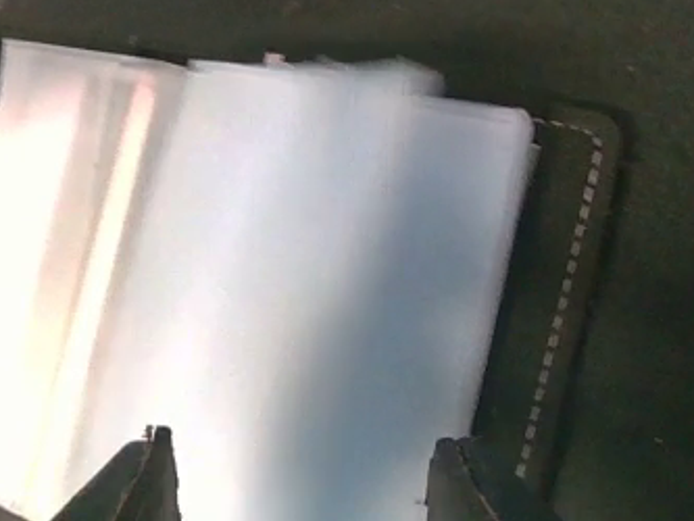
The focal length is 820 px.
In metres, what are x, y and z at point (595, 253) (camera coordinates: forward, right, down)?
(0.134, 0.039, -0.001)

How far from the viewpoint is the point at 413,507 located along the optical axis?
13.5 centimetres

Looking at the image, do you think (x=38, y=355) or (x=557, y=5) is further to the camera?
(x=38, y=355)

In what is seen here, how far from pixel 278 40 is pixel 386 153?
41 millimetres

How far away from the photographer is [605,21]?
13.6 cm

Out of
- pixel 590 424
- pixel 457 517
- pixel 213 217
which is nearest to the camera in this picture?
pixel 457 517

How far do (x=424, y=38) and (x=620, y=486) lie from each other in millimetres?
82

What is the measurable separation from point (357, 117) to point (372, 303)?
0.032 metres

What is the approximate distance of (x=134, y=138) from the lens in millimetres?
161

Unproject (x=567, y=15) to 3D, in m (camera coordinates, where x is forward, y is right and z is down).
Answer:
(0.139, 0.037, -0.042)

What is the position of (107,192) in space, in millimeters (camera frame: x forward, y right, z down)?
(163, -49, -14)

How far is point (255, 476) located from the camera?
14.5 cm

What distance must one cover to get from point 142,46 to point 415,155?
0.075 meters

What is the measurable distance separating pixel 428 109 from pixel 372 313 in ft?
0.115

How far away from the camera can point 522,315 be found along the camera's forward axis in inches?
5.44

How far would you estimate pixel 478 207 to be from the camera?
131mm

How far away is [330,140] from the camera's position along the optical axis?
0.466ft

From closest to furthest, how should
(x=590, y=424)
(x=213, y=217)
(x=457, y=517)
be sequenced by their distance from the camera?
(x=457, y=517), (x=590, y=424), (x=213, y=217)

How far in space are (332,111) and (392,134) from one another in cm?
1.3

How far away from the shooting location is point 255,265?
0.147 metres

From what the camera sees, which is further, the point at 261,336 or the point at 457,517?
the point at 261,336

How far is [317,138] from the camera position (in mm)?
143

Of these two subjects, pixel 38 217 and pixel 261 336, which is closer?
pixel 261 336
